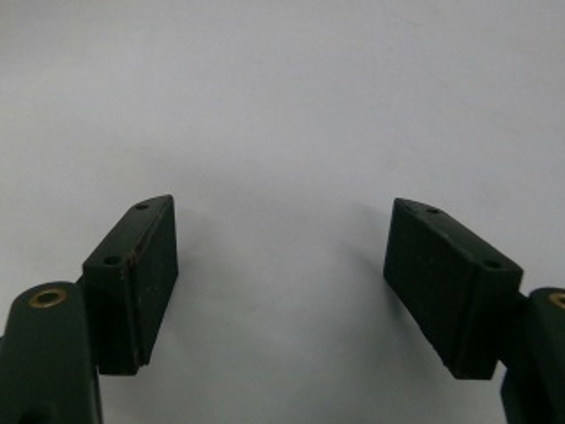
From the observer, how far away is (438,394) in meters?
0.10

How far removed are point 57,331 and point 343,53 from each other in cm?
14.3

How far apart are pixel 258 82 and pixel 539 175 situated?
101 millimetres

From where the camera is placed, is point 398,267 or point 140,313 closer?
point 140,313

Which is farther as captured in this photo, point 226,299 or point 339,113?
point 339,113

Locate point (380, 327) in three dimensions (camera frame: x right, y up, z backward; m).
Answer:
(0.025, -0.030, -0.103)

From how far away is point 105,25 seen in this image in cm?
14.9

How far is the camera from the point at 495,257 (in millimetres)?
71

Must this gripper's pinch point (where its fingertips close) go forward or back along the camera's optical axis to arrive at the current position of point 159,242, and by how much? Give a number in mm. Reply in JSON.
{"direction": "back", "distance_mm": 36}

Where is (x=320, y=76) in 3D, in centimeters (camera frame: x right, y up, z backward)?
(1.4, 5.1, -14.8)

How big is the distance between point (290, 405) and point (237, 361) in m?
0.02

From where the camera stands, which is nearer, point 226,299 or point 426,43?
point 226,299

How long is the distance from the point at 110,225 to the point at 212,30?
9.4 cm

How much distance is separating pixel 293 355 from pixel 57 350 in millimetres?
62

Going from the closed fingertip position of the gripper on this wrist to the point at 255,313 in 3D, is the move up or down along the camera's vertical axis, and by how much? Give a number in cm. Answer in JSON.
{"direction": "down", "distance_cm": 2.0}

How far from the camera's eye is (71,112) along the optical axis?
12.6 centimetres

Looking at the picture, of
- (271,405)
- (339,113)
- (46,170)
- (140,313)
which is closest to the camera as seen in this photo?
(140,313)

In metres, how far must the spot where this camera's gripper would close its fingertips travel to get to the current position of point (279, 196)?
0.01

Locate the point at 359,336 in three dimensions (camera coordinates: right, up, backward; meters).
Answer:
(0.020, -0.032, -0.101)

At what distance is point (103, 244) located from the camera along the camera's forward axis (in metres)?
0.07

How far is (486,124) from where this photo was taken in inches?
5.68

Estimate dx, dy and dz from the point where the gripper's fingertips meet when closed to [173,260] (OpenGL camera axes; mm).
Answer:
(-27, -6, 16)

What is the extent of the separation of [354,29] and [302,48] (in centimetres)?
2.7

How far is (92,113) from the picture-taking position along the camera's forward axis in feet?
0.41

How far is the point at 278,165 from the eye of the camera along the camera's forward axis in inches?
4.93

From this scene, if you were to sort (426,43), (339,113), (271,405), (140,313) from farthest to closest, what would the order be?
(426,43), (339,113), (271,405), (140,313)

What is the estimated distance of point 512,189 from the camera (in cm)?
13.1
